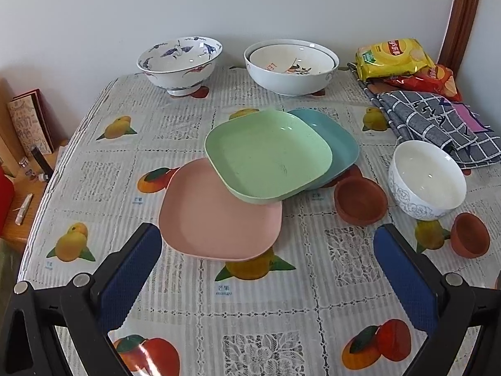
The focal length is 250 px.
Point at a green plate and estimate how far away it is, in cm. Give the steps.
Location: (266, 155)
Edge pixels: (221, 178), (313, 130)
Span in pixels = √((313 − 221)² + (178 − 130)²) = 104 px
Actual span ≈ 13.9 cm
Distance from the camera = focal length × actual span / span in pixels = 250 × 13.9 / 104 = 33.4 cm
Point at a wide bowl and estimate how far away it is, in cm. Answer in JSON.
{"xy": [427, 182], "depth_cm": 32.5}
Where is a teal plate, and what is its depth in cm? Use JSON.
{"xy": [344, 148], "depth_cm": 37.9}
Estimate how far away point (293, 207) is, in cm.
32.3
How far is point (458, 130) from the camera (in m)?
0.411
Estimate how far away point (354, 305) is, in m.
0.230
